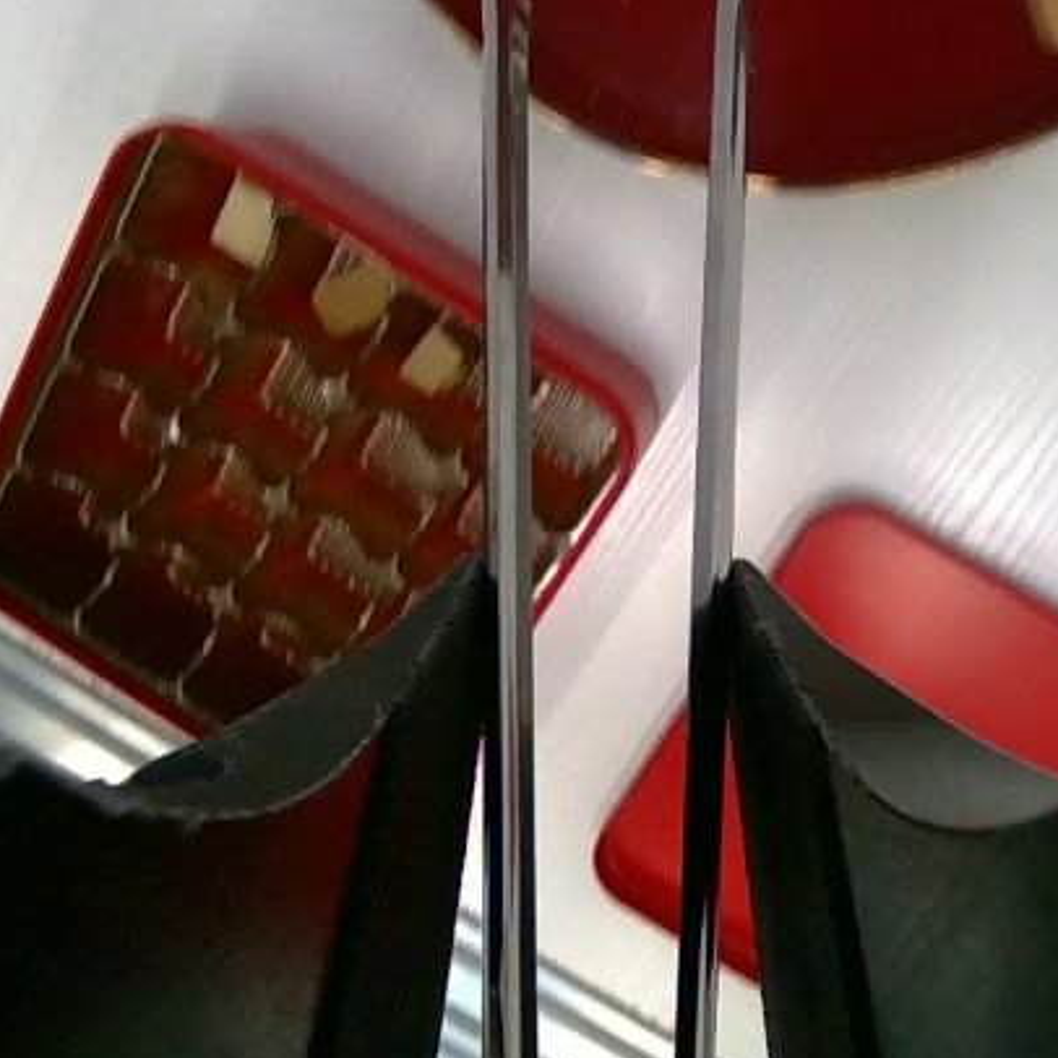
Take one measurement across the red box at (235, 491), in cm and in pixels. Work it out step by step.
Physical size ≈ 19.1 cm
Edges: (146, 702), (363, 191)
Apparent size = sqrt((363 - 146)^2 + (702 - 191)^2) = 555 px
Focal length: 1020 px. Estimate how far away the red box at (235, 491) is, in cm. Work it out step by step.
Depth = focal length * physical size / apparent size = 1020 * 19.1 / 555 = 35.1 cm
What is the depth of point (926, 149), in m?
0.305
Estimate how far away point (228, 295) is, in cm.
32.9
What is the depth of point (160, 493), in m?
0.346
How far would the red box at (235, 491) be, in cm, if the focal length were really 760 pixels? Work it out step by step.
Depth = focal length * physical size / apparent size = 760 * 19.1 / 555 = 26.2 cm
